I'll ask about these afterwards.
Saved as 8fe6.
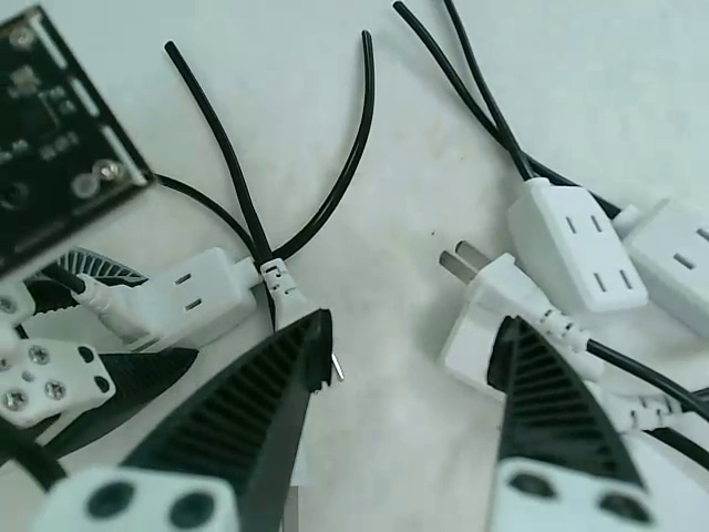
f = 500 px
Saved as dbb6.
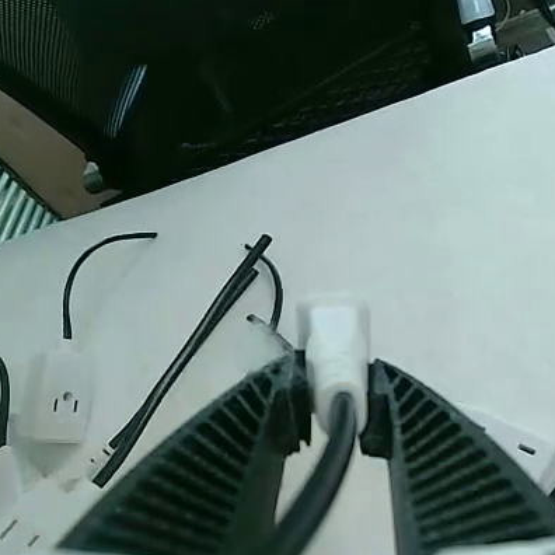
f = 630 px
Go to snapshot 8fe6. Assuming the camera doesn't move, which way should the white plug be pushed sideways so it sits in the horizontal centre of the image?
Left
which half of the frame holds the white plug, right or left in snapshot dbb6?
Left
